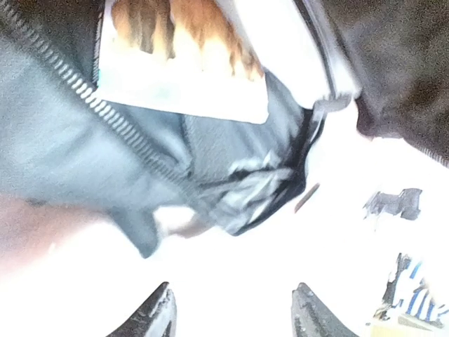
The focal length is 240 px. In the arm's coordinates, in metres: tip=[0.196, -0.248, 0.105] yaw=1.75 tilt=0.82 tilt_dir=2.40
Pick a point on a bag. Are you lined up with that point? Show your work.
Bag: at (77, 149)
Where the gripper would land if lowered vertically: (149, 247)
Offset right in the image ≈ -0.054 m
Offset up in the image ≈ 0.071 m
Image right, in the arm's axes = (cos(yaw), sin(yaw)) = (cos(1.75), sin(1.75)) = (-0.178, 0.984)
Image up, in the arm's axes = (-sin(yaw), cos(yaw)) = (-0.984, -0.178)
Move = offset right · image right + offset up · image up = -0.054 · (-0.178, 0.984) + 0.071 · (-0.984, -0.178) = (-0.060, -0.066) m
Target = tip + move = (0.196, -0.248) + (-0.060, -0.066) = (0.136, -0.314) m
Length of the move = √((-0.060)² + (-0.066)²) = 0.089 m
Lined up (within 0.02 m)? 0.089 ≥ 0.02, so no
